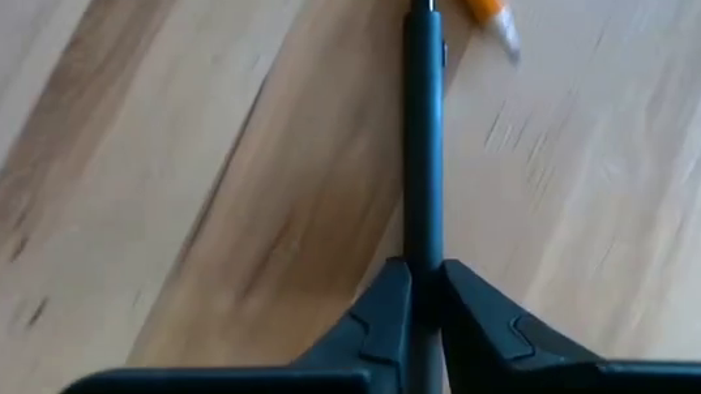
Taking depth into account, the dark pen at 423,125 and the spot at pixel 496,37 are 3.1 cm apart.
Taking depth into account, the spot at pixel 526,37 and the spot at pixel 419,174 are 4.4 cm apart.
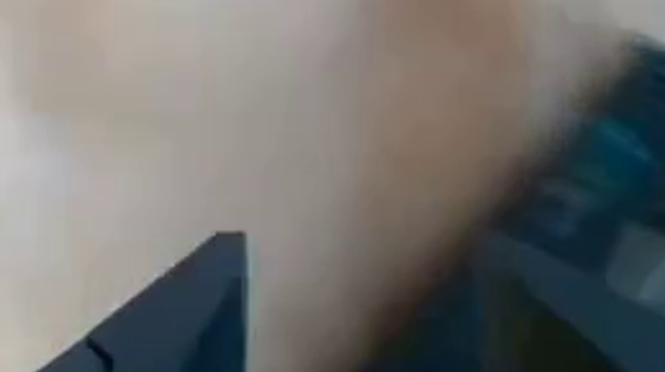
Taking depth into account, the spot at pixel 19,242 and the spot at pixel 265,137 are 5.1 cm apart.
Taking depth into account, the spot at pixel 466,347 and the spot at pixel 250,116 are 6.6 cm apart.
